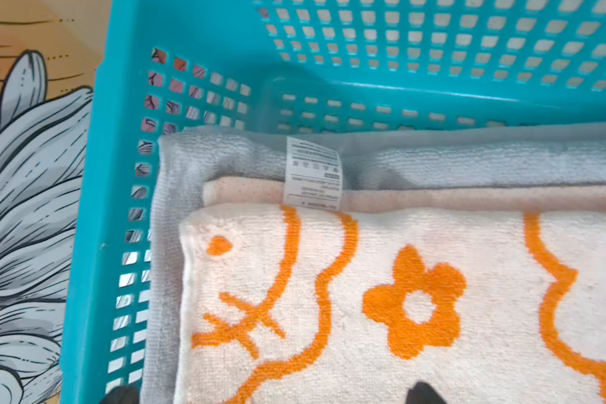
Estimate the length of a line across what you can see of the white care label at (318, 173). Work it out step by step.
Physical size ≈ 2.9 cm
Edges: (286, 172), (342, 175)
Size in pixels = √((342 - 286)² + (175 - 172)²) = 56 px
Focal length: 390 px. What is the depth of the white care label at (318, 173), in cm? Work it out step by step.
Depth = focal length × physical size / size in pixels = 390 × 2.9 / 56 = 20.2 cm
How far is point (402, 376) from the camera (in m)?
0.188
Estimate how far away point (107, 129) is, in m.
0.175
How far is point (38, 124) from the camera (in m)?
0.217
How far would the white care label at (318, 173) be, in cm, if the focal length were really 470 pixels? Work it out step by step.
Depth = focal length × physical size / size in pixels = 470 × 2.9 / 56 = 24.3 cm
